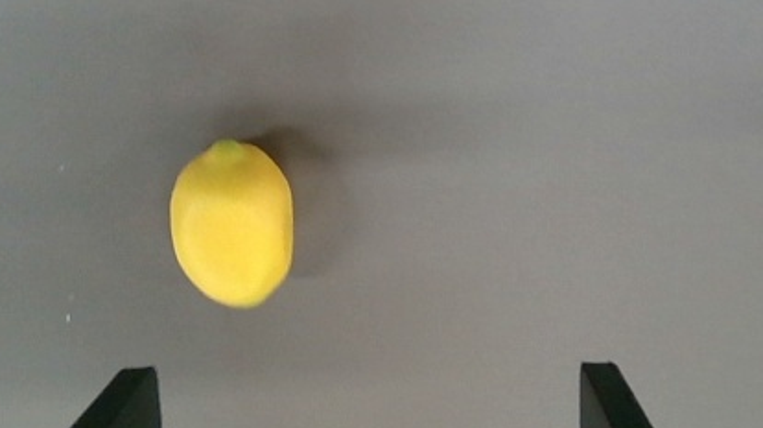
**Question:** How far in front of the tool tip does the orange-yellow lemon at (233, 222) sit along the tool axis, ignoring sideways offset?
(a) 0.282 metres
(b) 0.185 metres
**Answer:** b

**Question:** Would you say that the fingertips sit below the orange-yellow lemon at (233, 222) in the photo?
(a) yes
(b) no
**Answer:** a

